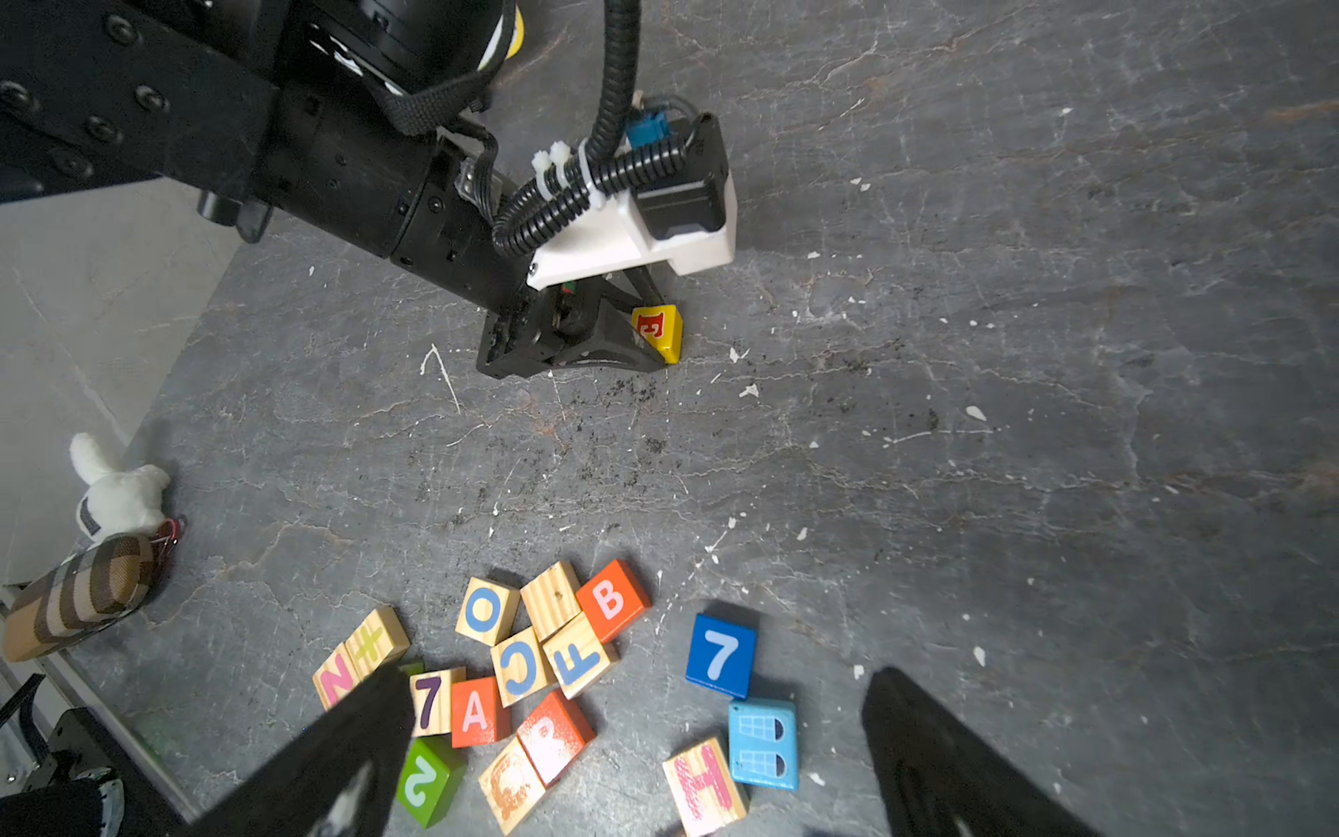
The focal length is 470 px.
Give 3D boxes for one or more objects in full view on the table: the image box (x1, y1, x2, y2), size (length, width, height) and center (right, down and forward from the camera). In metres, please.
- wooden letter block: [450, 677, 512, 748], [0.031, 0.030, 0.016], [-0.103, 0.152, 0.259] m

